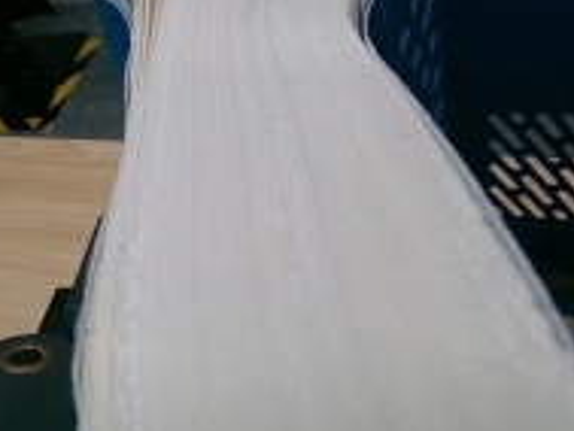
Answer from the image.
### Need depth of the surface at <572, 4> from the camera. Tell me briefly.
The distance between the lens and the surface at <572, 4> is 263 millimetres.

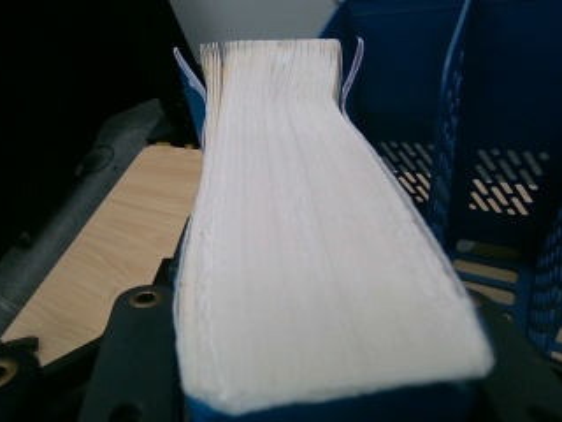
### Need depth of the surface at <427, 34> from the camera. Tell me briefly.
The distance between the lens and the surface at <427, 34> is 273 millimetres.

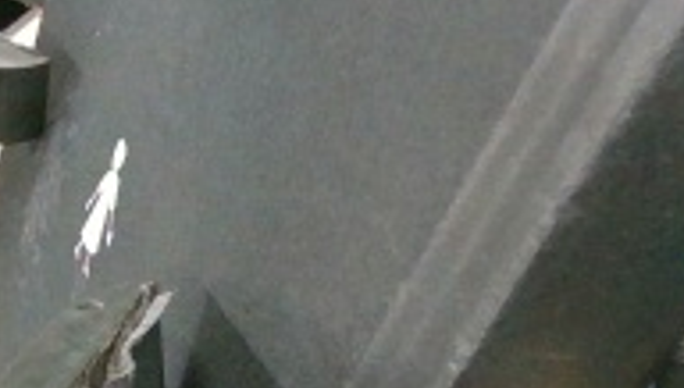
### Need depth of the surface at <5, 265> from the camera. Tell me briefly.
The distance between the lens and the surface at <5, 265> is 167 millimetres.

